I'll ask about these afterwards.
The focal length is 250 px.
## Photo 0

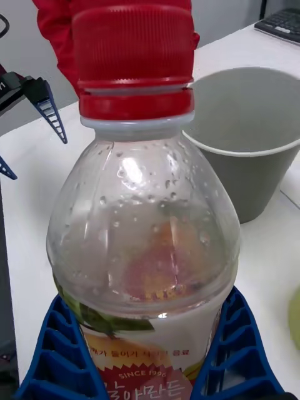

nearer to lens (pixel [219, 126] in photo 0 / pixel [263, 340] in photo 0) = pixel [263, 340] in photo 0
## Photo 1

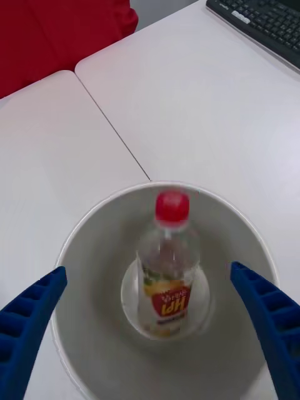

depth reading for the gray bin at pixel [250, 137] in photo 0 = 493 mm
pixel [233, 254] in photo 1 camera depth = 282 mm
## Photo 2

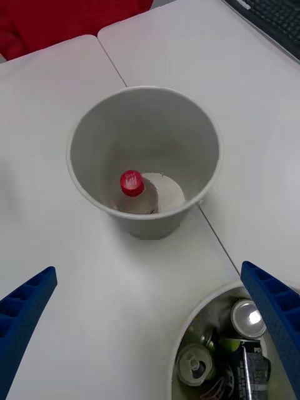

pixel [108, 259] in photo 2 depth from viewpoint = 494 mm
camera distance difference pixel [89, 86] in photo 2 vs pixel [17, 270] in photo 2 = 176 mm
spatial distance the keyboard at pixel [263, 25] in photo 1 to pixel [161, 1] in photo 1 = 333 mm
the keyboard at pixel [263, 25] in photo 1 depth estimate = 627 mm
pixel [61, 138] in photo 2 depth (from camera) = 606 mm
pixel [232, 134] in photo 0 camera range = 500 mm
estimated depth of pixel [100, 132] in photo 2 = 387 mm
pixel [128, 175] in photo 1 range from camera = 513 mm
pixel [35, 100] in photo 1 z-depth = 604 mm
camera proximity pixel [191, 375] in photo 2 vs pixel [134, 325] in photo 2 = pixel [191, 375] in photo 2
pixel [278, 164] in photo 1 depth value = 500 mm
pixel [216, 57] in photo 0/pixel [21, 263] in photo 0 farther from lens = pixel [216, 57] in photo 0
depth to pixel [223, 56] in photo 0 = 846 mm
